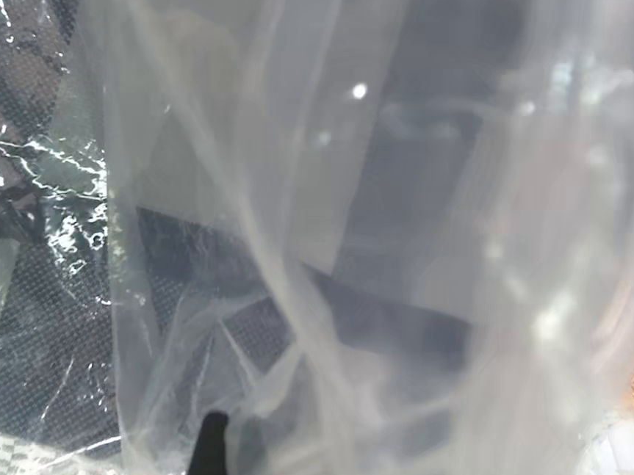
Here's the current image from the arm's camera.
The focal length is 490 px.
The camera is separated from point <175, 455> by 19.5 cm.
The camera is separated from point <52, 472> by 20.2 cm.
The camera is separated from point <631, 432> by 26.2 cm.
